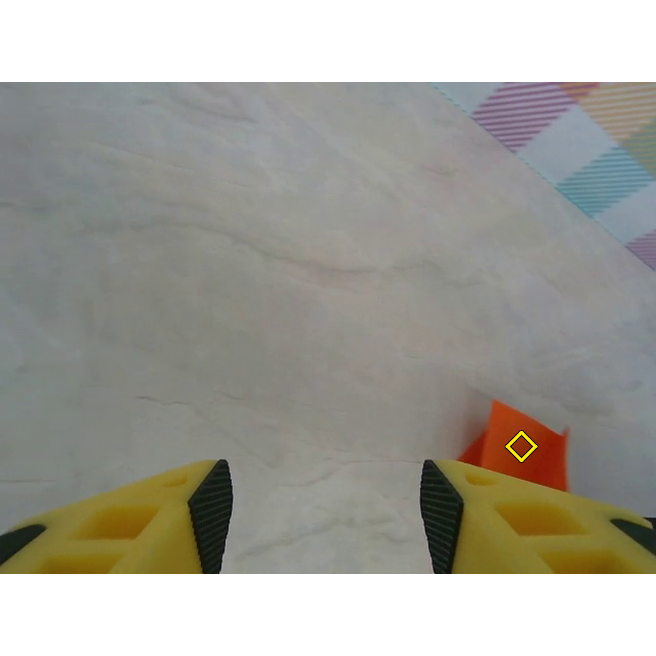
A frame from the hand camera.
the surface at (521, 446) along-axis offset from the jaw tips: 16.7 centimeters
